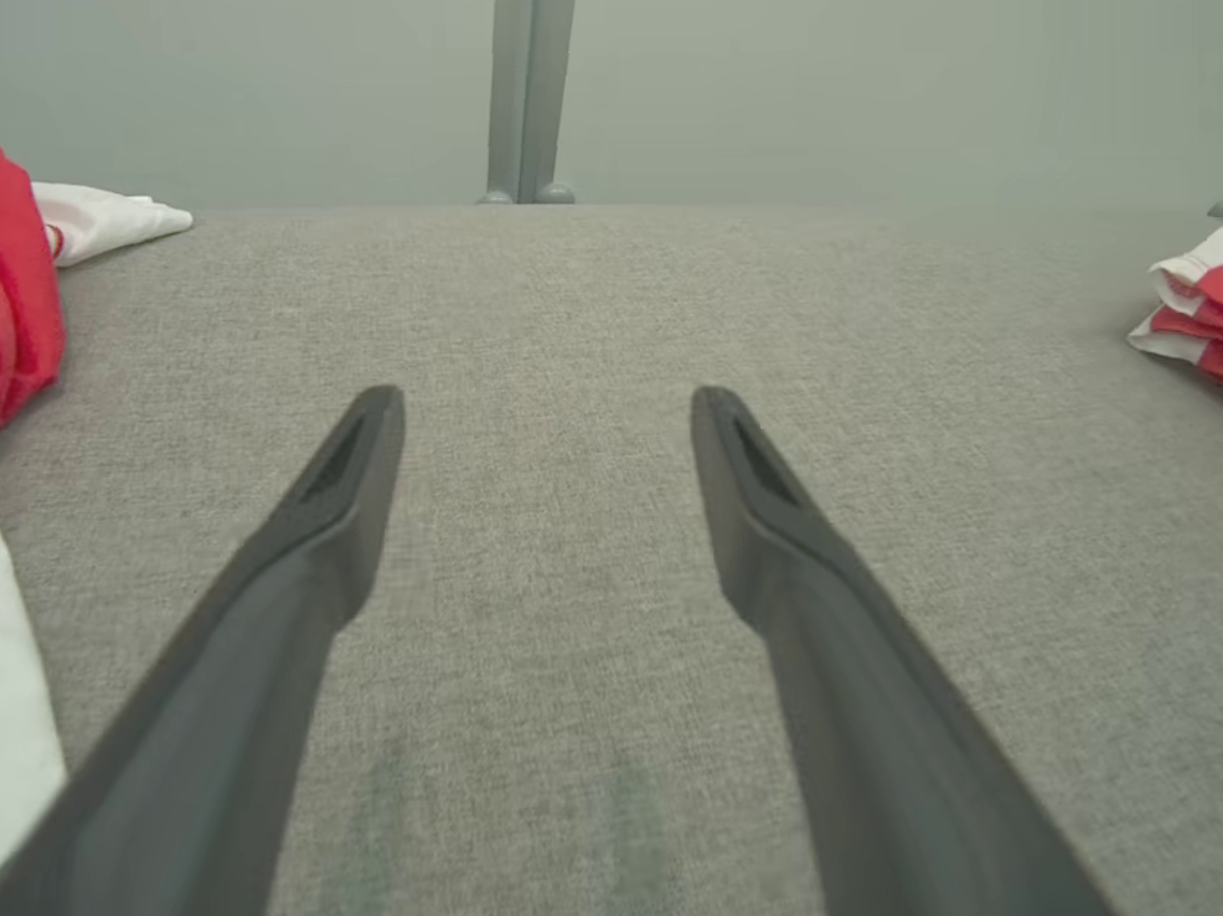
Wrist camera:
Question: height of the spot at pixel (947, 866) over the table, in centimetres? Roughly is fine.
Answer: Its height is 10 centimeters.

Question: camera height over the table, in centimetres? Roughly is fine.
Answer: It's 16 centimeters up.

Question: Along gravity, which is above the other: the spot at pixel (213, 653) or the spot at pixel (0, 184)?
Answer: It's the spot at pixel (213, 653).

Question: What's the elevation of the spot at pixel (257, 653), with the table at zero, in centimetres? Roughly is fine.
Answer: Its height is 9 centimeters.

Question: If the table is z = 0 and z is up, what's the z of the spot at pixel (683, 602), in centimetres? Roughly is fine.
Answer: It's 0 centimeters up.

